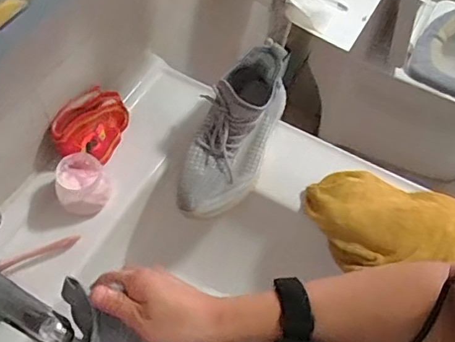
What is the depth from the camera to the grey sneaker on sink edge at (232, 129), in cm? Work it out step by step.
Edge pixels: (271, 41), (201, 218)
True size parallel to the image plane ≈ 24.3 cm
Size in pixels = √((271 − 201)² + (218 − 41)²) = 190 px
Focal length ≈ 490 px
Distance from the camera = focal length × true size / size in pixels = 490 × 24.3 / 190 = 62.7 cm
